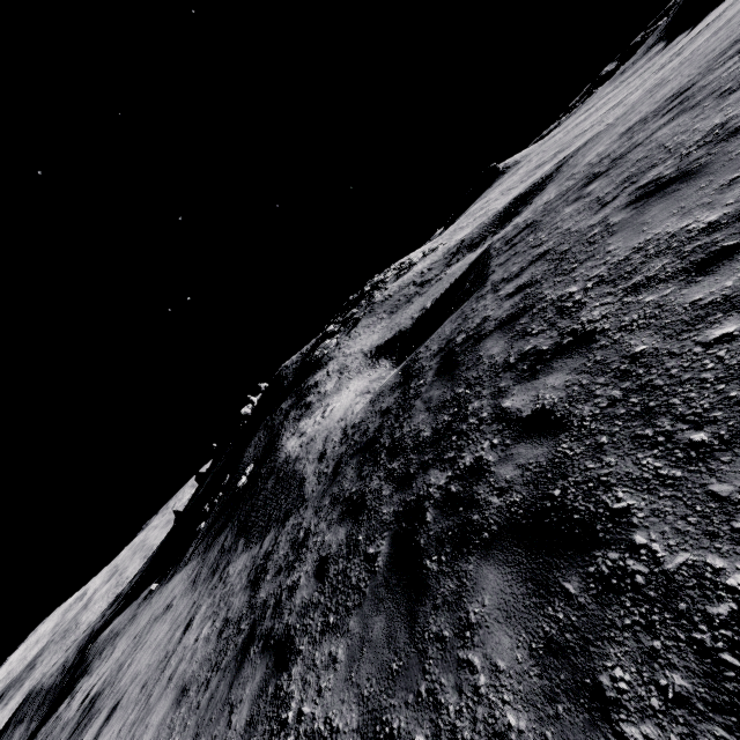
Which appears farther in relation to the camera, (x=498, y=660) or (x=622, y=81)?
(x=622, y=81)

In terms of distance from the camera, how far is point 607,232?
546 centimetres

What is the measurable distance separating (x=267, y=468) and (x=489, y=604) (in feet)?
58.7

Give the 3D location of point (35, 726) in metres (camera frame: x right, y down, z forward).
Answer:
(-39.27, 41.85, 43.41)

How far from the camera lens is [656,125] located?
8.03 meters

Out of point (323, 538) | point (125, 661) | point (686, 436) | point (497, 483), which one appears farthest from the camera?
point (125, 661)

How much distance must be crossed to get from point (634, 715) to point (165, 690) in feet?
32.8

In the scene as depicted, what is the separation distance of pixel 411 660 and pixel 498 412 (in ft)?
8.42

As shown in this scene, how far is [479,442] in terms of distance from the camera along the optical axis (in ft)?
13.9

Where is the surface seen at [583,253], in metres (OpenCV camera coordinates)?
(3.25, -1.77, 5.63)

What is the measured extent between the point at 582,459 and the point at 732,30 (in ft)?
48.7

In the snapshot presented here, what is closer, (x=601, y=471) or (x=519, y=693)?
(x=519, y=693)

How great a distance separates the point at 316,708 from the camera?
346 centimetres

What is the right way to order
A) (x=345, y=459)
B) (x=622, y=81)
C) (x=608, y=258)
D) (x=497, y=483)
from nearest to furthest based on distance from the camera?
1. (x=497, y=483)
2. (x=608, y=258)
3. (x=345, y=459)
4. (x=622, y=81)

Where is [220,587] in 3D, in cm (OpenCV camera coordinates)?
(-445, 647, 1098)

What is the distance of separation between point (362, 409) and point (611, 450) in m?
9.79

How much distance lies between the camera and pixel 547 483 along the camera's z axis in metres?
2.90

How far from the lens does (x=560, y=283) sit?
5512 millimetres

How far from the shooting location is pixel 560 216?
851cm

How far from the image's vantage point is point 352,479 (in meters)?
7.60

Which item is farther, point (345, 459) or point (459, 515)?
point (345, 459)

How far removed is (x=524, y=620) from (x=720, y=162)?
17.6 ft

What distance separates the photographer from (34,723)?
147ft
